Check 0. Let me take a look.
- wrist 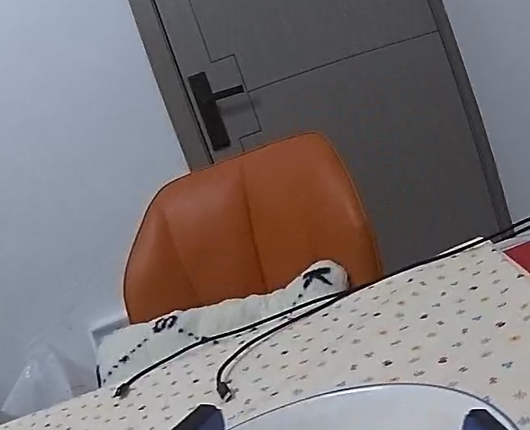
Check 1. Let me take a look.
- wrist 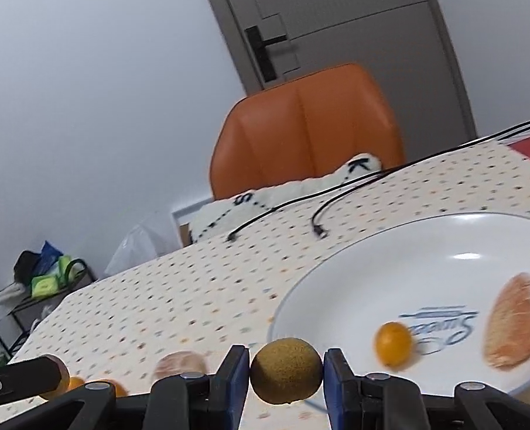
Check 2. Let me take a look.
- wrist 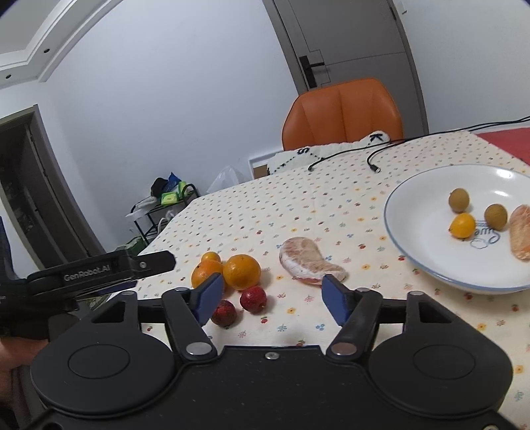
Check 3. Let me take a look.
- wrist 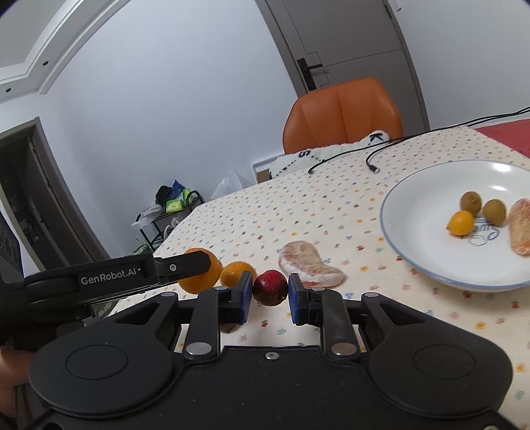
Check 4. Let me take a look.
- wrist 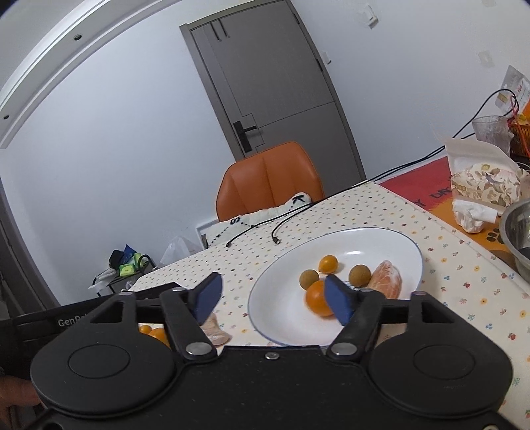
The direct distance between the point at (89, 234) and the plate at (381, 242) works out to 2.35 m.
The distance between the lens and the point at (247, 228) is 0.94 m.
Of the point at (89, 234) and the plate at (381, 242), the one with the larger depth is the point at (89, 234).
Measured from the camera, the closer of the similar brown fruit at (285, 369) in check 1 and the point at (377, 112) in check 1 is the similar brown fruit at (285, 369) in check 1.
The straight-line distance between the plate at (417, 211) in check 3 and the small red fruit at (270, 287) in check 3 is 0.19 m.
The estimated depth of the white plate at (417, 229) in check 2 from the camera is 0.22 m.
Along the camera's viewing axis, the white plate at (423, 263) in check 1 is 0.32 m out.
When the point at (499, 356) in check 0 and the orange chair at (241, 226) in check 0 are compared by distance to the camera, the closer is the point at (499, 356) in check 0.
